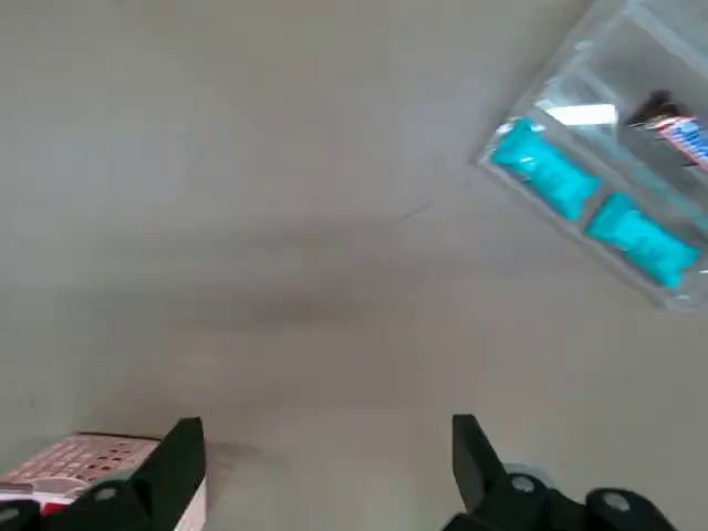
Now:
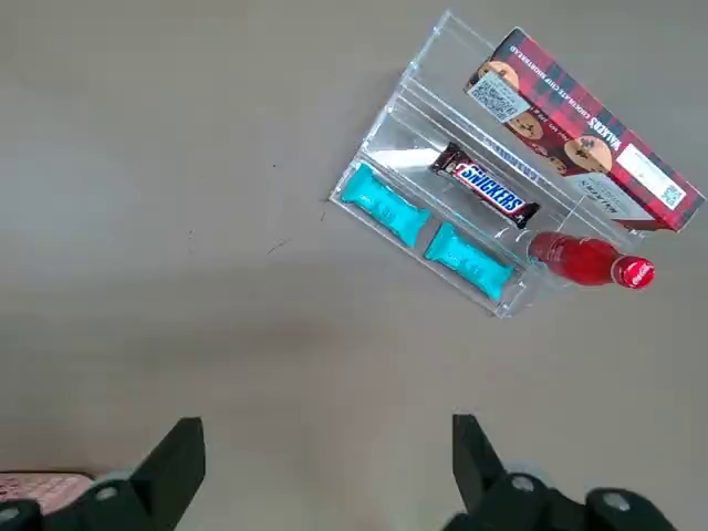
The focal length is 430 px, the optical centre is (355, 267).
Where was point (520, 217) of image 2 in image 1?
out of view
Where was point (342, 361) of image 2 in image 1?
[475, 348]
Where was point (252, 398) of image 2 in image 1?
[370, 382]
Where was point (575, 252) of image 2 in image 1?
out of view
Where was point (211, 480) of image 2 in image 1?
[320, 464]
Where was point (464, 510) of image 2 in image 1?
on the gripper
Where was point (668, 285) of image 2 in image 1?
out of view
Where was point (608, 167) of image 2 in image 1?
out of view
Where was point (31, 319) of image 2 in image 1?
[142, 284]
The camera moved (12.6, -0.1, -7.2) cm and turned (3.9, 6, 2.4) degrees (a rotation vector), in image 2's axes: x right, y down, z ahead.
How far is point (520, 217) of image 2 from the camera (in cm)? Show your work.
Same point in image 1: out of view, so can't triangulate
Depth by eye: about 52.4 cm
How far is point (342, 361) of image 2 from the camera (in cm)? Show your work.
Same point in image 1: (475, 348)
Lens distortion: small
Without the rotation = (475, 348) rotated by (-3.9, -6, -2.4) degrees = (433, 372)
Disparity in x = 433 - 342 = 91 px
Pixels from centre = 433 - 355 = 78 px
Depth = (focal length * move right - pixels from centre * move ahead) / disparity = (430 * 12.6 - 78 * (-7.2)) / 91 = (5418 - (-561.6)) / 91 = 5979.6 / 91 = 65.7 cm
